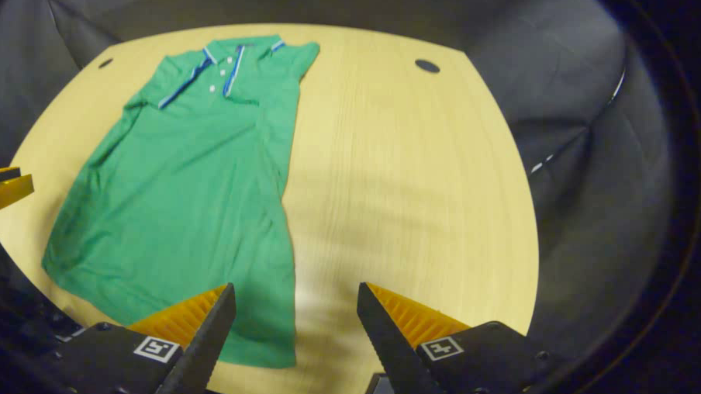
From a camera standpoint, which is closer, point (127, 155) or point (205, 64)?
point (127, 155)

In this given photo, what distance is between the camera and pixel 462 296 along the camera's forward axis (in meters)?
0.222

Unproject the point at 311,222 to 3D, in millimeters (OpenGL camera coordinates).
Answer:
(-36, -27, -238)

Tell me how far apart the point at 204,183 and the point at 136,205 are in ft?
0.292

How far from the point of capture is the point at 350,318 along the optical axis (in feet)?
0.655

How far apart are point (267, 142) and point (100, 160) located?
0.811ft

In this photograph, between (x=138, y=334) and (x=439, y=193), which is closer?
(x=138, y=334)

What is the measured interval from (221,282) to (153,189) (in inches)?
5.74

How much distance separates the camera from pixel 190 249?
20.0 cm

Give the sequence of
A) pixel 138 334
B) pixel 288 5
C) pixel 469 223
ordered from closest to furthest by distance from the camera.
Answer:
pixel 138 334, pixel 469 223, pixel 288 5

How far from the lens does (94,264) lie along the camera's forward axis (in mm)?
162

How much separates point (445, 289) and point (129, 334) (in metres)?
0.247

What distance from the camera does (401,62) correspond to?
1.374ft

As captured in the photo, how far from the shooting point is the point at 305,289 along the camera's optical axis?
20.6 cm

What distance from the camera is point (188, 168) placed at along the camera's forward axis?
242 mm

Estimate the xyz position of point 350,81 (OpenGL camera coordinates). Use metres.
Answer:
(0.010, 0.202, -0.361)

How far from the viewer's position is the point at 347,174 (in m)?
0.270

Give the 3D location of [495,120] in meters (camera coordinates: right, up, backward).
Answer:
(0.260, 0.144, -0.373)

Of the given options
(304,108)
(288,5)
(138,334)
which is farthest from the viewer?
(288,5)

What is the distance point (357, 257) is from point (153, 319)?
177mm

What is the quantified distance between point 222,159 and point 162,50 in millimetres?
487

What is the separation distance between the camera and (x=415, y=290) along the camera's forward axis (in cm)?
21.9

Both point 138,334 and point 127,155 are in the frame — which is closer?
point 138,334
